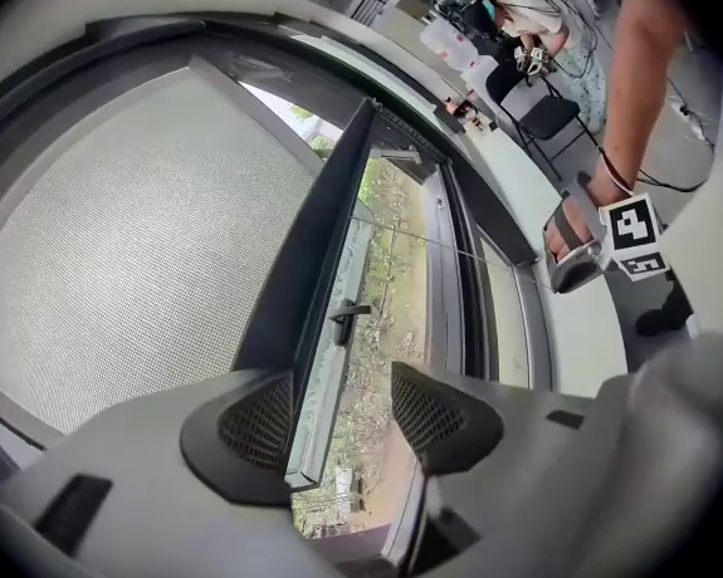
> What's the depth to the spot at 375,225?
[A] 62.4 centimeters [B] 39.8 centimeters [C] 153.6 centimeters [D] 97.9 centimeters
[A] 62.4 centimeters
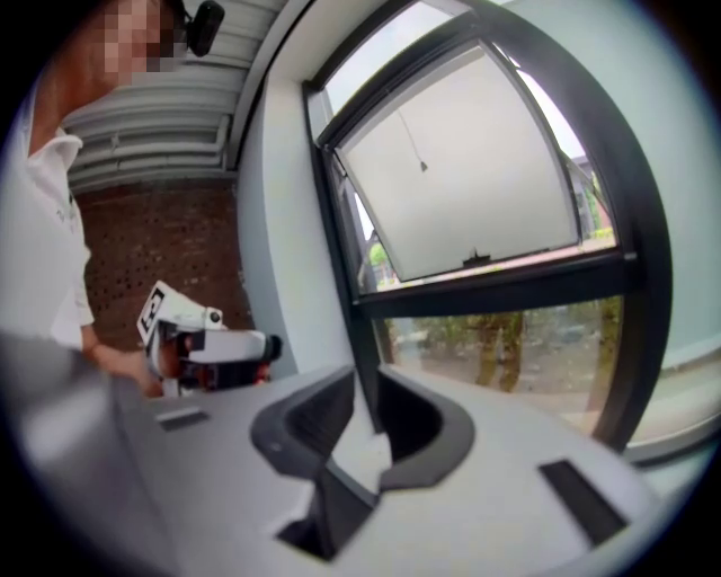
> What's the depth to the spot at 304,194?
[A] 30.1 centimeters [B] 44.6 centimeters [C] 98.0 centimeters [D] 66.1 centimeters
[D] 66.1 centimeters
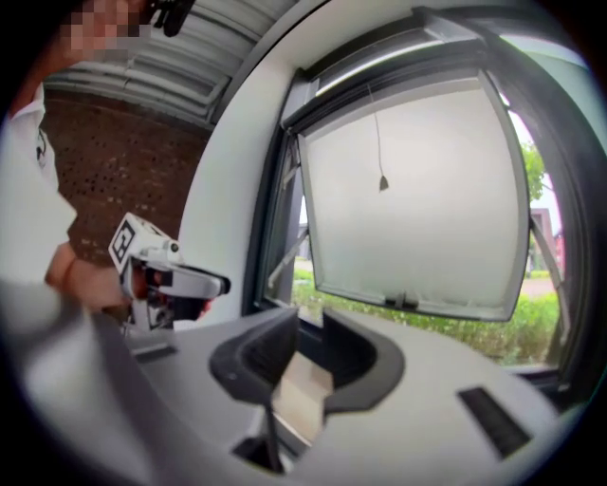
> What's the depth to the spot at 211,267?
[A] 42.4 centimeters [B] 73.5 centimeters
[A] 42.4 centimeters
